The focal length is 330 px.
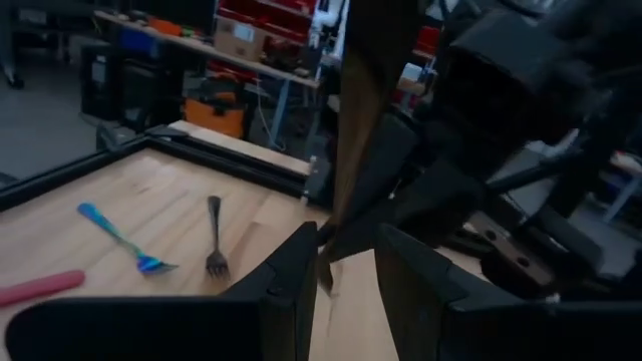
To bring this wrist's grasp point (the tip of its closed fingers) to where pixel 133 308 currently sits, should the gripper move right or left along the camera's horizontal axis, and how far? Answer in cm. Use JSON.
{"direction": "left", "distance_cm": 3.0}

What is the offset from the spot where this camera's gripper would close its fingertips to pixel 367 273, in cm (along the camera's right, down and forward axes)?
(5.3, 10.9, 35.2)

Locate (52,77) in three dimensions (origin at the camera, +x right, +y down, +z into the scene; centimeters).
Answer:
(-257.3, -100.7, 305.7)

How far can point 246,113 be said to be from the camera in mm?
2680

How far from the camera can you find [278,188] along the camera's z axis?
0.599 metres

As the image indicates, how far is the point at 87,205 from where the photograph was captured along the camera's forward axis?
41.0 cm

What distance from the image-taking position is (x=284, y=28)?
356.7 cm

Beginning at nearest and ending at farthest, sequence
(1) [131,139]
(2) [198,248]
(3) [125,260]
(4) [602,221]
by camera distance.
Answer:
1. (3) [125,260]
2. (2) [198,248]
3. (1) [131,139]
4. (4) [602,221]

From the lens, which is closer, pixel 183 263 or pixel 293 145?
pixel 183 263

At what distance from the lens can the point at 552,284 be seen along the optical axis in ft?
0.536

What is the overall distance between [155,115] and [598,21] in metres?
2.885

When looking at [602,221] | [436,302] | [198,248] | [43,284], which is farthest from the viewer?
[602,221]

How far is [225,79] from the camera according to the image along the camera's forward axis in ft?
8.638

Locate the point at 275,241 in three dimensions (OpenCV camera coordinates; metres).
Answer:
(-0.068, 0.082, 0.465)

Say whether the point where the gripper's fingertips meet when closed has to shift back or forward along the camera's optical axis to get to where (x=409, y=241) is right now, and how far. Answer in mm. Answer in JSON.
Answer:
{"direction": "back", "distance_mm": 19}

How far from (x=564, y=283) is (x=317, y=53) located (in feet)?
8.550

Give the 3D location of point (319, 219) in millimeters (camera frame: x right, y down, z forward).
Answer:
(-6, 61, 556)

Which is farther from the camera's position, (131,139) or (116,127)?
(116,127)

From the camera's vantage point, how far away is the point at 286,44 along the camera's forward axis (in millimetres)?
2755

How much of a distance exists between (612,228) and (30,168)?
17.717 feet

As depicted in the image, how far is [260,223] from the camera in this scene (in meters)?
0.495

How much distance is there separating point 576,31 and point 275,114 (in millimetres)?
2814

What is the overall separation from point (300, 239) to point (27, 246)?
0.386 m

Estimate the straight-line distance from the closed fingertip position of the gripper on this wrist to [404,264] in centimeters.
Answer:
3.3

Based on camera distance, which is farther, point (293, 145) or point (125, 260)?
point (293, 145)

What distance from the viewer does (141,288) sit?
0.328 metres

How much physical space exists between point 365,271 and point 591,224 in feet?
14.311
